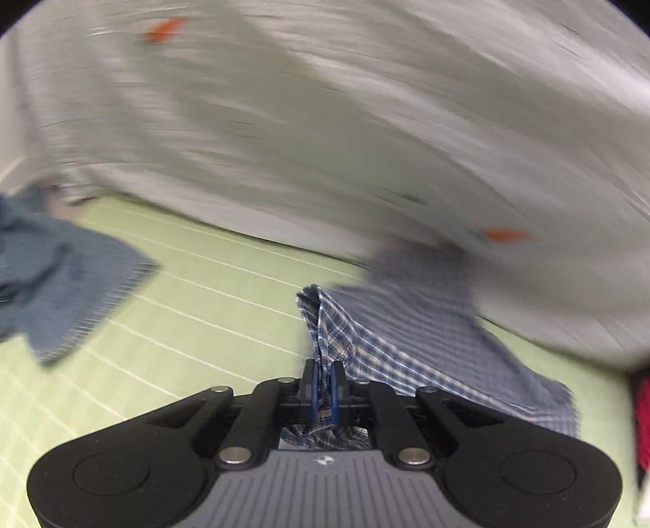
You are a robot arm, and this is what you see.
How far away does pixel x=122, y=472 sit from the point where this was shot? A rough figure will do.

Pixel x=122, y=472 sits about 5 cm away.

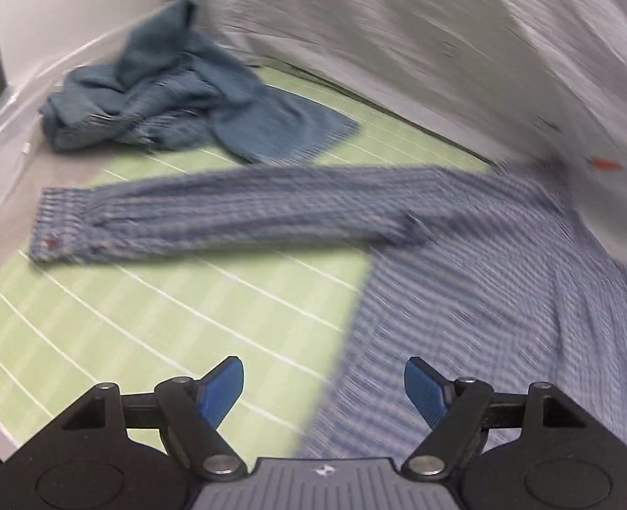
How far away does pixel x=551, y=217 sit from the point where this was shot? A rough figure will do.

Pixel x=551, y=217 sits about 49 cm away.

